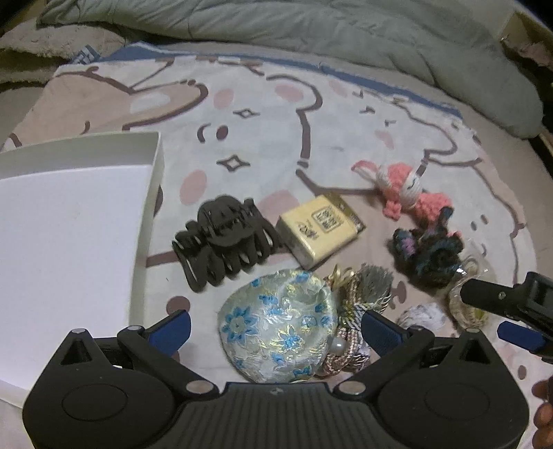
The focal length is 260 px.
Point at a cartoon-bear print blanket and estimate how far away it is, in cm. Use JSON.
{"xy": [262, 138], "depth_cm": 30.2}
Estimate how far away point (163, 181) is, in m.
0.258
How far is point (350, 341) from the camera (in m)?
0.189
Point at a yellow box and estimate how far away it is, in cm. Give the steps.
Location: (321, 229)
Edge pixels: (302, 203), (336, 251)
Size in pixels = √((336 − 302)² + (251 − 203)²) = 59 px
Actual size ≈ 5.5 cm
Depth = focal length × actual size ÷ size in pixels = 260 × 5.5 ÷ 59 = 24.2 cm
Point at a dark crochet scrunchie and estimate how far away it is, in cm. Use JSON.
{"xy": [428, 252], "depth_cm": 22.5}
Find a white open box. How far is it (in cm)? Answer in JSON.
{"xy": [69, 235], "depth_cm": 20.4}
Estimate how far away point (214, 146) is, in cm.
28.5
